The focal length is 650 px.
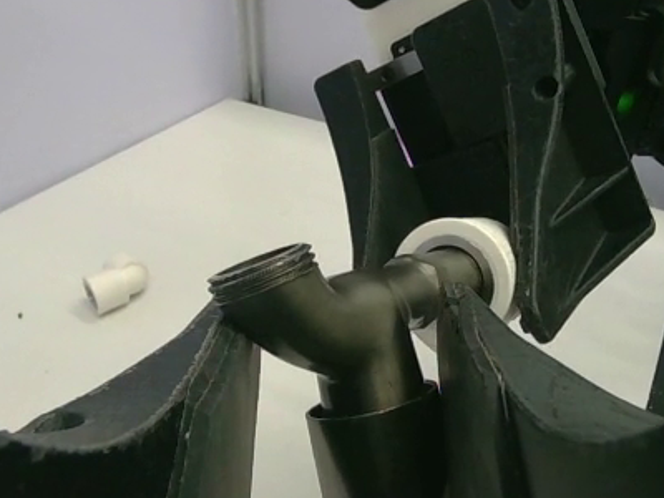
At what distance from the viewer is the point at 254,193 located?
31.16 inches

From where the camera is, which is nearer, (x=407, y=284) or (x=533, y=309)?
(x=407, y=284)

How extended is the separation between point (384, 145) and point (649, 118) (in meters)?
0.146

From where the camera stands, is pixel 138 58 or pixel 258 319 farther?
pixel 138 58

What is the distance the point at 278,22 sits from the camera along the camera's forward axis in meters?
0.998

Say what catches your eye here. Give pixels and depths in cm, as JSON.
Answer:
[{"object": "faucet", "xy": [366, 379], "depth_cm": 13.5}]

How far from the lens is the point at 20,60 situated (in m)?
0.726

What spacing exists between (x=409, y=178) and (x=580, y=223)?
75 mm

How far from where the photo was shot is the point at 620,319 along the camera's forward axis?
1.979ft

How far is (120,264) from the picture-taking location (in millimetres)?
618

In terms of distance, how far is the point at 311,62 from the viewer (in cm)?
100.2

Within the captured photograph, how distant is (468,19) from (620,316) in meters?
0.460

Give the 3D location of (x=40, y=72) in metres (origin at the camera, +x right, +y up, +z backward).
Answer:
(-0.334, 0.203, -0.752)

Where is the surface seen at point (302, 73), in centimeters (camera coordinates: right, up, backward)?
(-4.5, 27.7, -102.0)

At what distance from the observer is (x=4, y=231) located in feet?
2.371

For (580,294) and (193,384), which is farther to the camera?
(580,294)

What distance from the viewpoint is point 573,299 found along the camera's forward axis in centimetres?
19.6

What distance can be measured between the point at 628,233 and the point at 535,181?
5.2 cm
